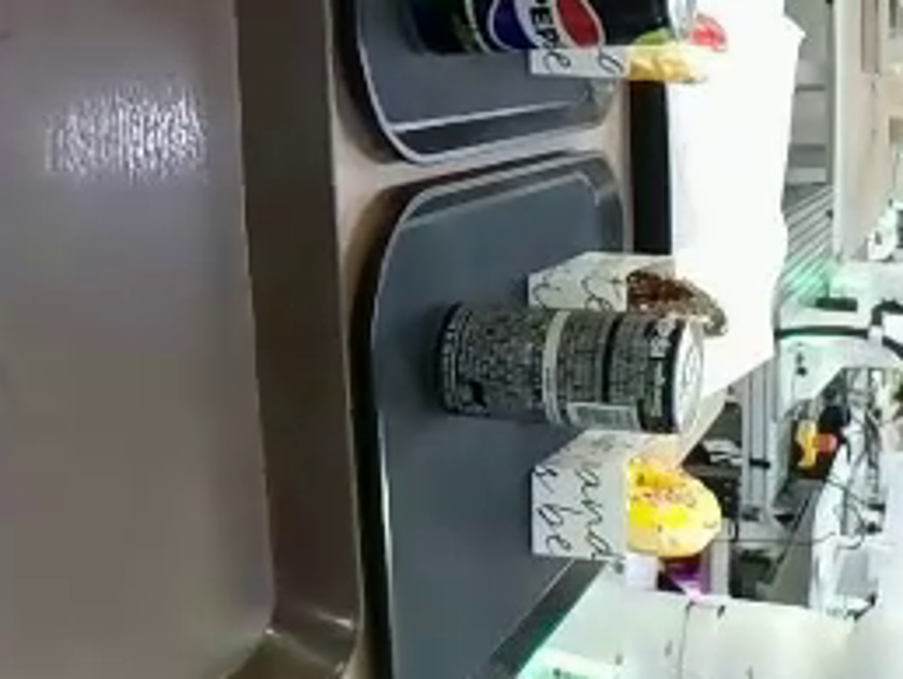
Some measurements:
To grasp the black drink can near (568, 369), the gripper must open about 5.1 cm.
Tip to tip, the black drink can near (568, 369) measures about 12.2 cm.
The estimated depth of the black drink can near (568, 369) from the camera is 57.4 cm.
